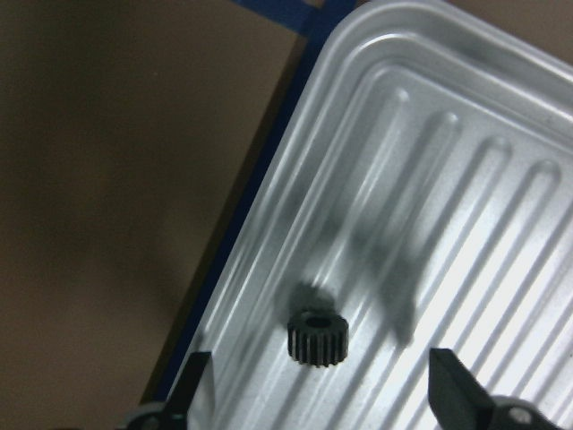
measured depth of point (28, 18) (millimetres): 141
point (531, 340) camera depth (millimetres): 160
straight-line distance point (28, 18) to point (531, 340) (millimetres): 217
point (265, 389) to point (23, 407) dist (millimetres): 100
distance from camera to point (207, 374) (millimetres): 139
